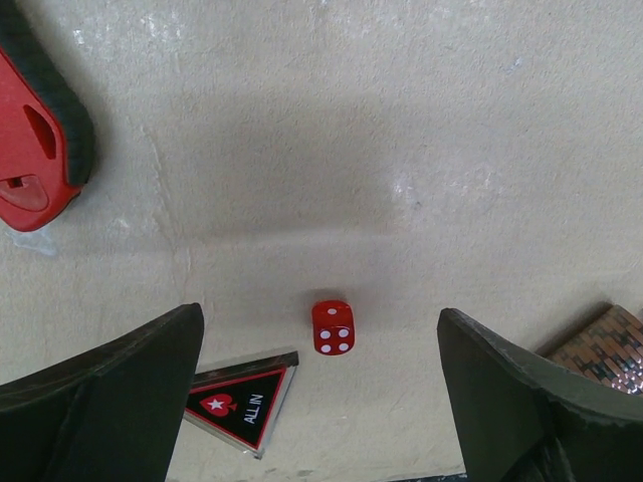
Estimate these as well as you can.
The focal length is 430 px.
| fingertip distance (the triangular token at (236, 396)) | 87 millimeters. |
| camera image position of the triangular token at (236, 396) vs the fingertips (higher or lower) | Lower. |
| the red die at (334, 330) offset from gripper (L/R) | 4 millimeters to the right. |
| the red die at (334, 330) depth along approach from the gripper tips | 14 millimeters. |
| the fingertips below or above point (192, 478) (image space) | Above. |
